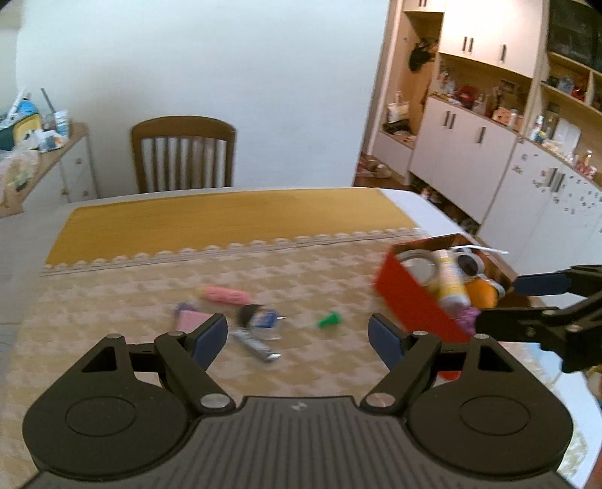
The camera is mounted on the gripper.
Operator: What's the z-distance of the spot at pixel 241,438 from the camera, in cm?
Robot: 4.5 cm
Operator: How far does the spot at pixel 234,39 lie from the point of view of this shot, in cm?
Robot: 84.0 cm
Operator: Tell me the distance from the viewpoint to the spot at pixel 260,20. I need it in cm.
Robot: 81.7 cm
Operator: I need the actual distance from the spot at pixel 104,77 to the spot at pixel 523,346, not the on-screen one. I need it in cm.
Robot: 141.6 cm
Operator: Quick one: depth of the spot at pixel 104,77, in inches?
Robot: 28.5 in
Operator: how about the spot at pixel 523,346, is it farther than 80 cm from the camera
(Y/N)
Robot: N
